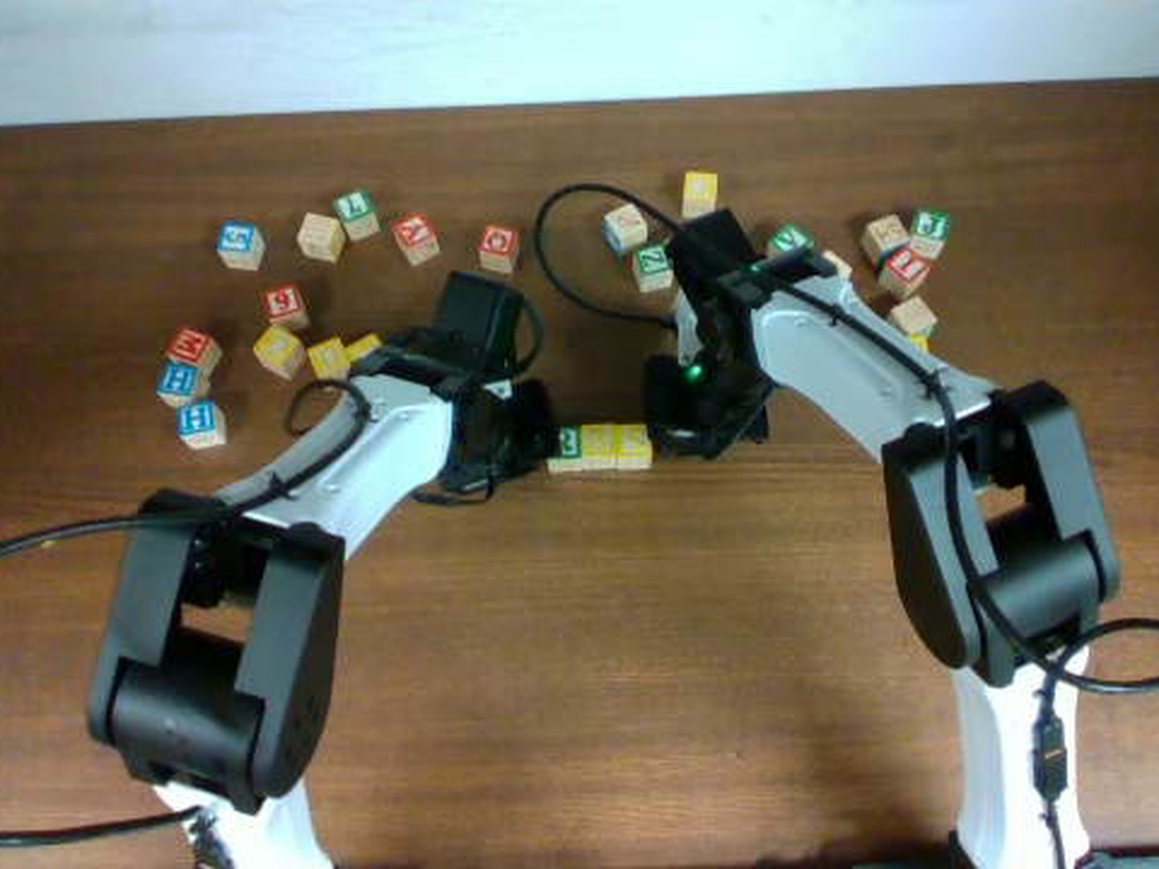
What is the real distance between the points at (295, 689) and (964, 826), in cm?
43.5
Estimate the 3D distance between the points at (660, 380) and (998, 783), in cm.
38.6
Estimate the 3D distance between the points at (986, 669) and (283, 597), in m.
0.343
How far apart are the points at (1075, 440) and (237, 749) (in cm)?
41.6
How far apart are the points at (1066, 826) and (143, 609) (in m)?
0.526
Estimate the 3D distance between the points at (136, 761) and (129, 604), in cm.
7.7
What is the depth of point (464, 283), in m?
0.746
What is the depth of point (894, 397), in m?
0.575
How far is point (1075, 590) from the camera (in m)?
0.543
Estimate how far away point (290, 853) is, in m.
0.612
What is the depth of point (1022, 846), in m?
0.644
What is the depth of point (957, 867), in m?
0.720
